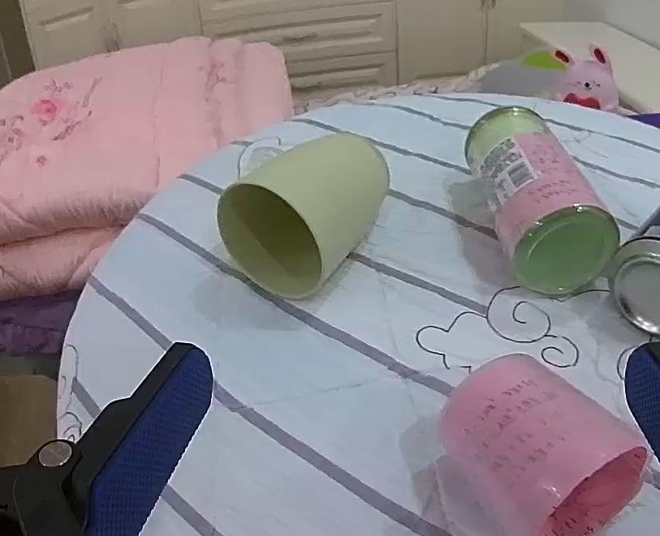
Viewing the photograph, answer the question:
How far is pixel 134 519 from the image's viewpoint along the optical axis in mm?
79

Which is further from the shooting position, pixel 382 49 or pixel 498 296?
pixel 382 49

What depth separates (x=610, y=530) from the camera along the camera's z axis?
16.7 cm

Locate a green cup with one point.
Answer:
(301,225)

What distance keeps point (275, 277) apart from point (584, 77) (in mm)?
581

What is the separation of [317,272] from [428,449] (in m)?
0.136

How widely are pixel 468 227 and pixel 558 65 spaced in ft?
3.991

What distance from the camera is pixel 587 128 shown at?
16.64 inches

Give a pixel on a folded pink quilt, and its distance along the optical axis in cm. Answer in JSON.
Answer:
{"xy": [62, 173], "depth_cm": 80.4}

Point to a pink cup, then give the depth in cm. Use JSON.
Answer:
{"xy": [537, 469], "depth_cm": 14.9}

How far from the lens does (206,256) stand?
0.344 metres

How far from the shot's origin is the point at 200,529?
0.196m

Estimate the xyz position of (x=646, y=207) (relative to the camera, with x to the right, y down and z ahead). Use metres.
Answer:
(0.240, -0.042, 0.325)

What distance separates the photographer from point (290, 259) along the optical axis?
33.0 cm

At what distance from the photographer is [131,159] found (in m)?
0.851

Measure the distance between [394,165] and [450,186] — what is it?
2.20 inches

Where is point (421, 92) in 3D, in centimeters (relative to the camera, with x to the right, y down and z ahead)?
(29.4, -57.7, 155.7)

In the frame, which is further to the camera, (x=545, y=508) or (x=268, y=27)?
(x=268, y=27)

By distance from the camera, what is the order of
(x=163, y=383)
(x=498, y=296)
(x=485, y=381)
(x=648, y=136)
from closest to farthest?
(x=163, y=383)
(x=485, y=381)
(x=498, y=296)
(x=648, y=136)

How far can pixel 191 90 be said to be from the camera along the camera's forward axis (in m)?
1.109
